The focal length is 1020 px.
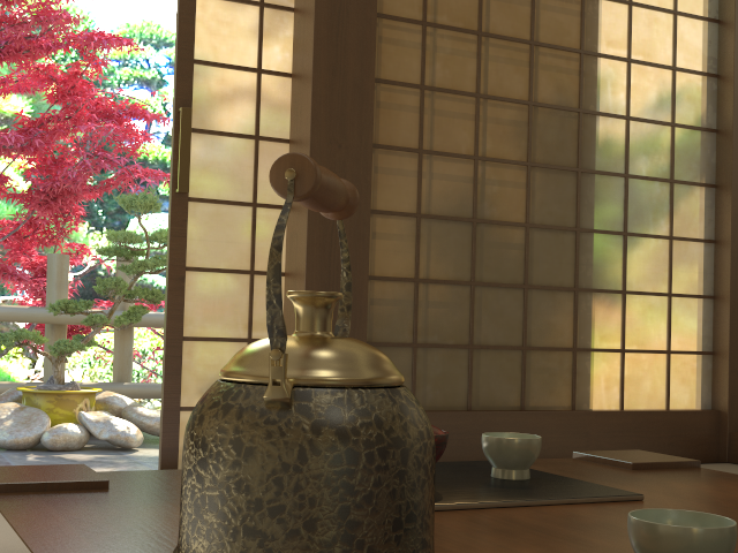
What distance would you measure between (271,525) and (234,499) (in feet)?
0.09

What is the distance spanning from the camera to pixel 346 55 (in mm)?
3728

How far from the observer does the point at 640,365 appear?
4443mm

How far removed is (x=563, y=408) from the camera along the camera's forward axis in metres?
4.25

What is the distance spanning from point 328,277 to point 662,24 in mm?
2020

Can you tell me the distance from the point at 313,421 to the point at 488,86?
12.0 ft

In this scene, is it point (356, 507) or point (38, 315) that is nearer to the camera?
point (356, 507)

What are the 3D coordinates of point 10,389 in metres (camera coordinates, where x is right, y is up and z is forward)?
(-1.95, -0.62, 5.49)

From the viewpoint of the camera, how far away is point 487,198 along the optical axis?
162 inches

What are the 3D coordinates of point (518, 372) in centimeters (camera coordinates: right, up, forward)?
(60, -39, 415)

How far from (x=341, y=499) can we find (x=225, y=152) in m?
3.20

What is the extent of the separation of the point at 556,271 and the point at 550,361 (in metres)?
0.37

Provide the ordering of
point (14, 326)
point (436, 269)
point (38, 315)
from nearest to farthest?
point (436, 269), point (38, 315), point (14, 326)

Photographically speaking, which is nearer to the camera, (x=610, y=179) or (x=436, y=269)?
(x=436, y=269)

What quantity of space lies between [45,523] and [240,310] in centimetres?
282

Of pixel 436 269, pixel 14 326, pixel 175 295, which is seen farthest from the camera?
pixel 14 326

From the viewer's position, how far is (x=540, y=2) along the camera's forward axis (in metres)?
4.26

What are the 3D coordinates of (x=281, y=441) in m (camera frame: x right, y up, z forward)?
(-0.05, -0.10, 0.61)

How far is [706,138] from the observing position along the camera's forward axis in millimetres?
4662

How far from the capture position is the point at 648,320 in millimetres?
4474

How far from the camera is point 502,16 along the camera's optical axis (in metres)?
4.17

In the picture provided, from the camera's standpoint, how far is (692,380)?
15.0 feet

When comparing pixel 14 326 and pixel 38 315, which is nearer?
pixel 38 315
